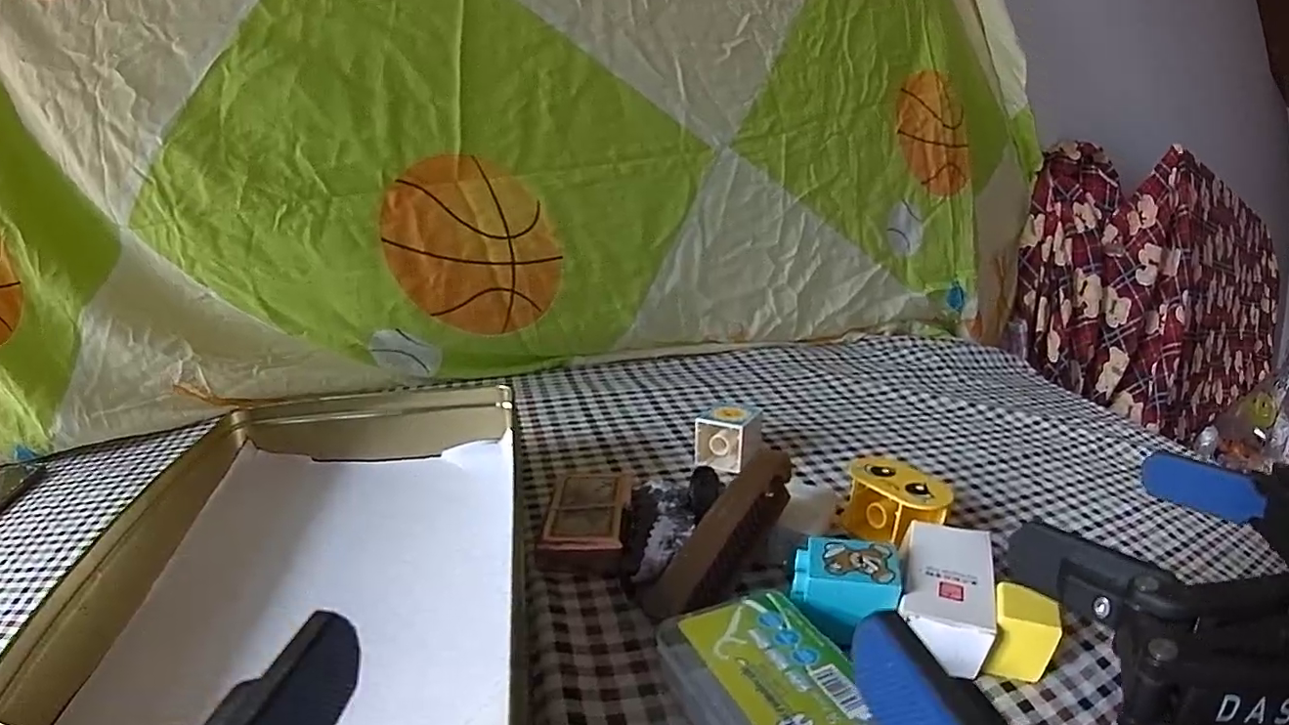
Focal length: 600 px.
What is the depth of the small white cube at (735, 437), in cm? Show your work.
Actual span ~ 4.2 cm
Opposite edges: (695, 437), (761, 437)
Span in pixels = 761 - 695 = 66 px
Depth = focal length * actual span / span in pixels = 600 * 4.2 / 66 = 38.2 cm
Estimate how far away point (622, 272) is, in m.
0.526
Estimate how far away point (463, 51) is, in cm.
40.9
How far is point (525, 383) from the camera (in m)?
0.543
